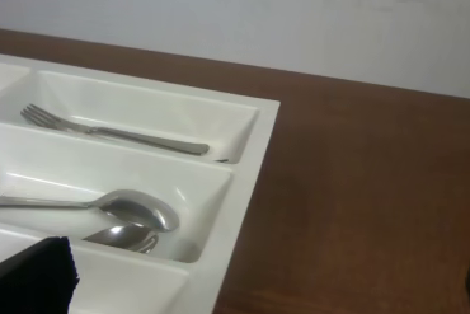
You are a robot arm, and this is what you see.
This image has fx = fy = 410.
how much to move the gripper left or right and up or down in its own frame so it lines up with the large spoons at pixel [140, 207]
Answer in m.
left by 0.103 metres, then down by 0.139 metres
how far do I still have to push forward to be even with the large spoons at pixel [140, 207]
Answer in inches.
approx. 7.7 inches
